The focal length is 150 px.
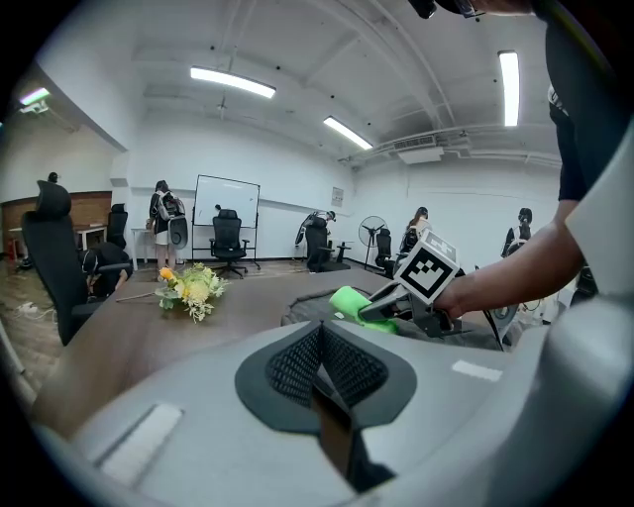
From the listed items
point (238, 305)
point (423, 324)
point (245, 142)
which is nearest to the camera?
point (423, 324)

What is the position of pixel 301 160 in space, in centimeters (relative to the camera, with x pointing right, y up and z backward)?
(-40.8, 216.8, -333.1)

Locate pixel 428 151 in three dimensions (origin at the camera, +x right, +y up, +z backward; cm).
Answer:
(211.8, 190.1, -218.1)

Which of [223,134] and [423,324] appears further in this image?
[223,134]

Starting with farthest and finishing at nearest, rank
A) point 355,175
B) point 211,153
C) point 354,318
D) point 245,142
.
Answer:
1. point 355,175
2. point 245,142
3. point 211,153
4. point 354,318

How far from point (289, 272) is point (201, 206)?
2.04m

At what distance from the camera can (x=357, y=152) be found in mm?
3376

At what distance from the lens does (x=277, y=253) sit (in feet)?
11.57

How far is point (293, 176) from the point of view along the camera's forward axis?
3.31 meters

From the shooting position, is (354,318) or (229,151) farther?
(229,151)

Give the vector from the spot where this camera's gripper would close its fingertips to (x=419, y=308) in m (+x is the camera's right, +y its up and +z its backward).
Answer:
(0.138, -0.032, -0.074)

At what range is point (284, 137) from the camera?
2.96 m

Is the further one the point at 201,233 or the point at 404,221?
the point at 404,221

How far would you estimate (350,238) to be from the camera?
459.0 cm

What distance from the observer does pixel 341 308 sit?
0.29 metres

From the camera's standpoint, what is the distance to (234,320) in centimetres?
31.0

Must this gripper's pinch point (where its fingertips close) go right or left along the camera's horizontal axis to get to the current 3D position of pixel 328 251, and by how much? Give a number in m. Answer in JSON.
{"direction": "right", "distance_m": 0.121}

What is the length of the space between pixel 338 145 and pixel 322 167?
71.8 centimetres

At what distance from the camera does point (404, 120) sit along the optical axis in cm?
214.9

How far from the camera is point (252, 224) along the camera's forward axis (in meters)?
2.78

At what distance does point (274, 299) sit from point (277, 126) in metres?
3.63

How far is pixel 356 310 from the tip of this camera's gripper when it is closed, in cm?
19.7

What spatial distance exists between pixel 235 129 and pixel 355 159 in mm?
2973

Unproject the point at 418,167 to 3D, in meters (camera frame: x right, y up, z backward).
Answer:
(2.399, 1.962, -2.931)

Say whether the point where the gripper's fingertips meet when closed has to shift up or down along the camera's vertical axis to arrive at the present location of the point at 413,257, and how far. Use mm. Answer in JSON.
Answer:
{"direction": "up", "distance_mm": 42}

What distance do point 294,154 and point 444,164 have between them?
135.26 inches

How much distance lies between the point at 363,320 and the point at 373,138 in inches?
158.30
